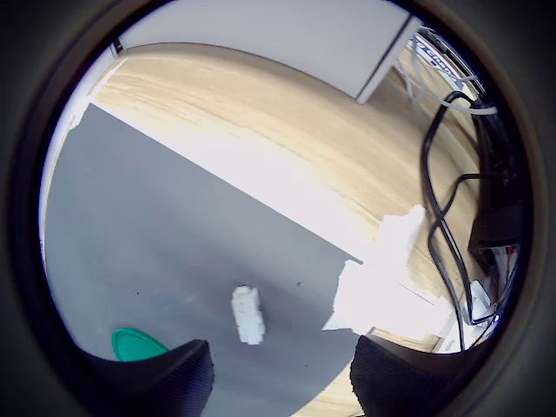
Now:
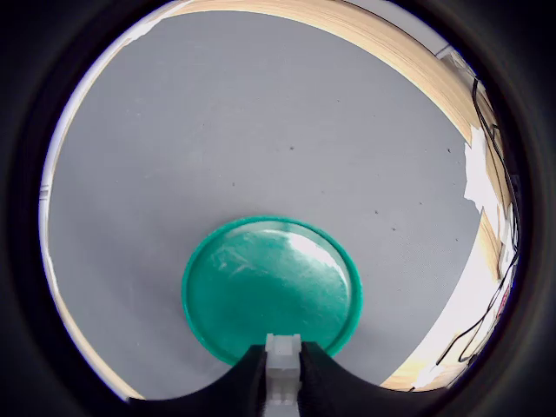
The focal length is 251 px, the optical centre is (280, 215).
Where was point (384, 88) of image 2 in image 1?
[207, 224]
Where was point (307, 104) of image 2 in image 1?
[140, 257]
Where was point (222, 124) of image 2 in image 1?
[104, 266]
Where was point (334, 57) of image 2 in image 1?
[163, 194]
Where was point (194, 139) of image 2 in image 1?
[96, 272]
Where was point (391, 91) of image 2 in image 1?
[216, 227]
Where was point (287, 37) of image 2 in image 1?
[134, 170]
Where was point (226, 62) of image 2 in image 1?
[101, 207]
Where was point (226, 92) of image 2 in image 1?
[102, 240]
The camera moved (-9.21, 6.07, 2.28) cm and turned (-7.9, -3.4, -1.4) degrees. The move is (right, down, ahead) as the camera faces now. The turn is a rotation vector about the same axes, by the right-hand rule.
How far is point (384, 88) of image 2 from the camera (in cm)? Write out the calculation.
Same point in image 1: (207, 224)
Lens distortion: too large to triangulate
Depth ≈ 10.9 cm
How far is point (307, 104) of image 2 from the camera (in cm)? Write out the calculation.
Same point in image 1: (140, 257)
Lens distortion: too large to triangulate
Depth ≈ 10.9 cm
